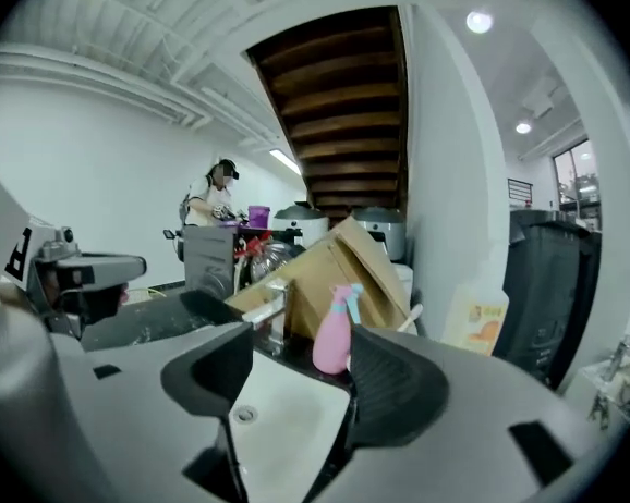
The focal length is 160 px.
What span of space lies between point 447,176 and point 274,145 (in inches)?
105.06

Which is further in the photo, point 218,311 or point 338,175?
point 338,175

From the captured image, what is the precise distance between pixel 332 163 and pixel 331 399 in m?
2.21

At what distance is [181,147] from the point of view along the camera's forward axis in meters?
1.58

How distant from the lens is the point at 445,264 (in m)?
0.77

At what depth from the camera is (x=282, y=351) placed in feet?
1.19

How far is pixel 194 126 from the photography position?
156.3cm

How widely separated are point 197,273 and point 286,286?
2.501ft

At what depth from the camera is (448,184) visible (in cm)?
72.7

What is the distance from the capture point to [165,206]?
62.25 inches

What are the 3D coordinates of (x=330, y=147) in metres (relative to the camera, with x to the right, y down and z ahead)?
(0.193, -1.194, 1.696)

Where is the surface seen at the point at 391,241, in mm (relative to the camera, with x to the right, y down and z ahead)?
(610, -80, 1245)

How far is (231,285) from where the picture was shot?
28.22 inches

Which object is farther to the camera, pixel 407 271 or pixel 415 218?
pixel 415 218

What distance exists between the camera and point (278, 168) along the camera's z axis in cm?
348.6

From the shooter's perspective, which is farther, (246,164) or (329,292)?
(246,164)

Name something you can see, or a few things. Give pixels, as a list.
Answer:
- basin [282,429]
